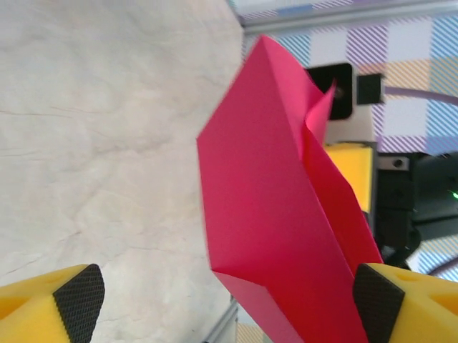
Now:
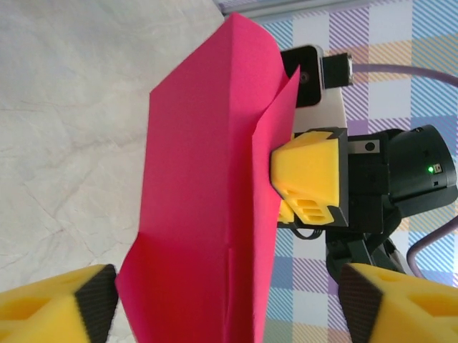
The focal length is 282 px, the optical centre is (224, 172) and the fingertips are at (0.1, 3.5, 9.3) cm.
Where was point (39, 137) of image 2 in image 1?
[64, 141]
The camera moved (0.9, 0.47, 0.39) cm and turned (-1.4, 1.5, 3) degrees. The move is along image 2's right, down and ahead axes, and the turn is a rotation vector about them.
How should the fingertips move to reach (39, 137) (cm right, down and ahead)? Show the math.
Same point in image 1: (64, 141)
Lens distortion: small
With the camera's turn undone = (64, 141) rotated by (1.4, -1.5, -3) degrees = (52, 142)
Shift in x = 52 - 39 = 13 px
Pixels from centre = 52 - 224 = -172 px
Depth = (focal length × move right - pixels from centre × move ahead) / shift = (282 × 0.9 - (-172) × 0.39) / 13 = (253.8 - (-67.08)) / 13 = 320.88 / 13 = 24.7 cm
Right of the camera ≈ -16.4 cm
Down from the camera ≈ -3.1 cm
From the fingertips = (right, down, depth) - fingertips = (-16.4, -3.1, 24.7) - (0.1, 3.5, 9.3) = (-16.5, -6.6, 15.4) cm
Is that point where the fingertips would close? no
